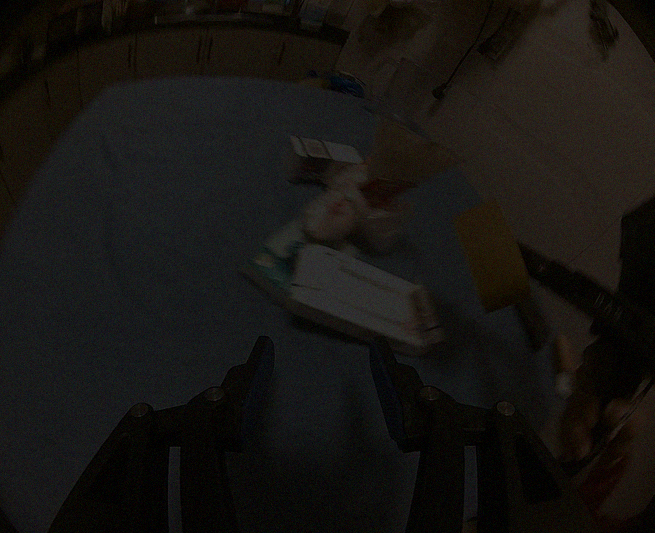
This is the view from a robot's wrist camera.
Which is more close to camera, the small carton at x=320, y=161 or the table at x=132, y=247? The table
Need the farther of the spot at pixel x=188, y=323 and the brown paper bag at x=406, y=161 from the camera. The brown paper bag at x=406, y=161
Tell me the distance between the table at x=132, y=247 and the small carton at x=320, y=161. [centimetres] 18.8 cm
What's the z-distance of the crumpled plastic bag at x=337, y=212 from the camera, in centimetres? 18.2 cm
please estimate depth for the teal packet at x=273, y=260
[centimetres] 17.9 cm
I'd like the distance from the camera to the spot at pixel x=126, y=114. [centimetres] 24.4 cm
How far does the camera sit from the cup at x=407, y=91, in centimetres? 42.0 cm
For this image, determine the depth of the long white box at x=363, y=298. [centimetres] 17.1 cm
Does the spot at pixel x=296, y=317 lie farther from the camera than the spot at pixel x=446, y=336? No
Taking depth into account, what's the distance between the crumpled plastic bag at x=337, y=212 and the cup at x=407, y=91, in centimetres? 41.9 cm
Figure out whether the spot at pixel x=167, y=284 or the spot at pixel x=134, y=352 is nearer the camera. The spot at pixel x=134, y=352
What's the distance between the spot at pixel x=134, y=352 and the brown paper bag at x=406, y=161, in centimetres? 22.8 cm
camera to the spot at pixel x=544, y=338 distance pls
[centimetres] 26.1 cm
